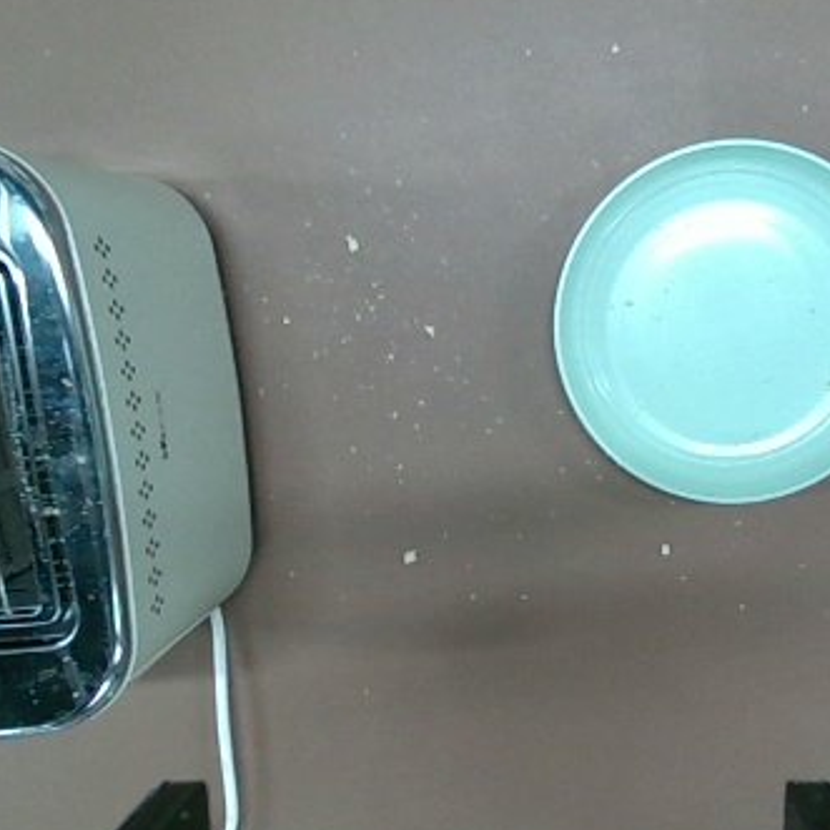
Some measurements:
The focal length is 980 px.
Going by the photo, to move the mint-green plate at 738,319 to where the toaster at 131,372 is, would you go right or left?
left
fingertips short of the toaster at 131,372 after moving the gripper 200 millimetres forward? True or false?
True.
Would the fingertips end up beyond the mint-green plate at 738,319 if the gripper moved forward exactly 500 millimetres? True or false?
True.
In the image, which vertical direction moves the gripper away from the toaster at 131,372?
down
